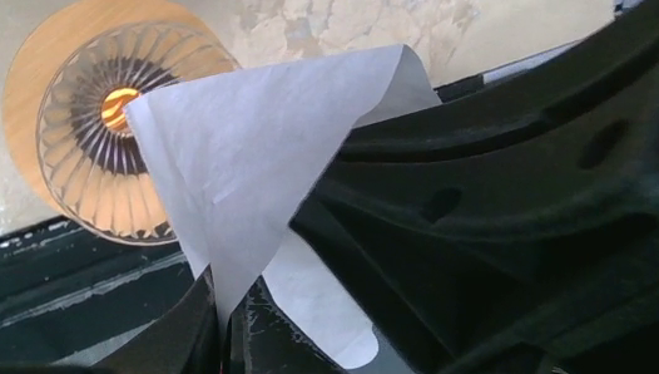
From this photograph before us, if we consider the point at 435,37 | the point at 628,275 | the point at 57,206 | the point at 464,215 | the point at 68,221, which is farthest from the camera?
the point at 435,37

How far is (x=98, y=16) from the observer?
0.790 ft

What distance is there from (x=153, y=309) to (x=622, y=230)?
1.388 feet

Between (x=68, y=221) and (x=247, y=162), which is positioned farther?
(x=68, y=221)

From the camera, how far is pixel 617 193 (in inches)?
2.63

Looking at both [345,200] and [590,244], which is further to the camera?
[345,200]

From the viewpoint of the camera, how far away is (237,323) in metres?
0.098

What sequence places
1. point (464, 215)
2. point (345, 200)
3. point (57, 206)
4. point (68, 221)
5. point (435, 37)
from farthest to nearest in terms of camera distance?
point (435, 37) → point (68, 221) → point (57, 206) → point (345, 200) → point (464, 215)

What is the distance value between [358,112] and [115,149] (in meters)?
0.176

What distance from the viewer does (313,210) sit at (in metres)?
0.145

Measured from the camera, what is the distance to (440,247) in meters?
0.125

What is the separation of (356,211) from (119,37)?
0.176 metres

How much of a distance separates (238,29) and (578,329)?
38.1 cm

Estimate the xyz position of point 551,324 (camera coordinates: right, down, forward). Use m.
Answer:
(0.035, 0.022, 0.092)

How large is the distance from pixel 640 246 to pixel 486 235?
2.2 centimetres

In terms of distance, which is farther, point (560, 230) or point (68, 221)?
point (68, 221)

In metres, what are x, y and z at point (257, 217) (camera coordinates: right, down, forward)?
(-0.017, 0.007, 0.127)

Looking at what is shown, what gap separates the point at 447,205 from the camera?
0.338 ft

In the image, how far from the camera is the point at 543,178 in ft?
0.273

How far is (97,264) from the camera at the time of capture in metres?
0.410

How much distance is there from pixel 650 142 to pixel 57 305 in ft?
1.402

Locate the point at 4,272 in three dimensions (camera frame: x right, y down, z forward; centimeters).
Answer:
(-24.2, 6.4, 37.4)

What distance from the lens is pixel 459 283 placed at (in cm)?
13.0
